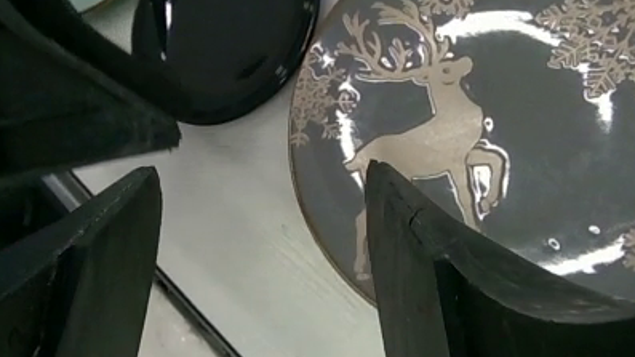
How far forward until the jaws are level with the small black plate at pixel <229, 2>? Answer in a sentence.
The approach depth from the fingertips to the small black plate at pixel <229, 2> is about 23.9 cm.

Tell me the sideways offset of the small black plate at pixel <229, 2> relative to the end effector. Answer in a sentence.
Lining my fingers up with the small black plate at pixel <229, 2> takes a sideways move of 3.0 cm to the left.

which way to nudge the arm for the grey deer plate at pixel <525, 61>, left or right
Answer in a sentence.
Aligning the TCP with the grey deer plate at pixel <525, 61> requires a shift to the right.

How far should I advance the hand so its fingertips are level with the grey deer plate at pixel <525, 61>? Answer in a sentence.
The forward distance from the fingertips along the gripper's pointing direction to the grey deer plate at pixel <525, 61> is 13.4 cm.

